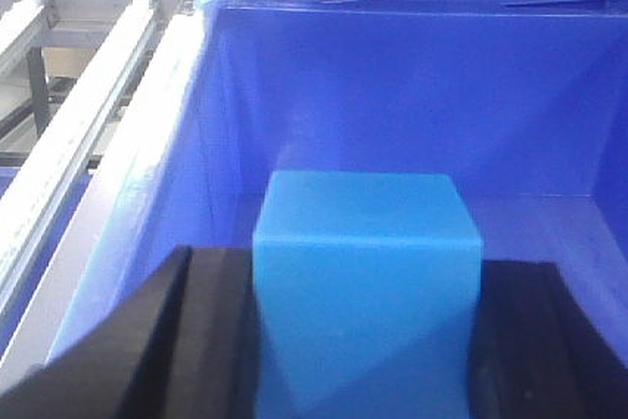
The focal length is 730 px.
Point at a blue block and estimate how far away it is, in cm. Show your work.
Pixel: (361, 301)
Edge pixels: (259, 303), (475, 306)
Apparent size = √((475 − 259)² + (306 − 303)²) = 216 px
Real size ≈ 3.3 cm
Distance = focal length × real size / apparent size = 730 × 3.3 / 216 = 11.2 cm
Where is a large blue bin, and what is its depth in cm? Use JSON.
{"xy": [406, 95], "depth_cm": 58.3}
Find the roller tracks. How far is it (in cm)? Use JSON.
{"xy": [24, 185], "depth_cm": 64.2}
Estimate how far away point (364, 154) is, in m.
0.607
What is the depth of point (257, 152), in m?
0.604
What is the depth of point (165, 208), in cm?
35.4
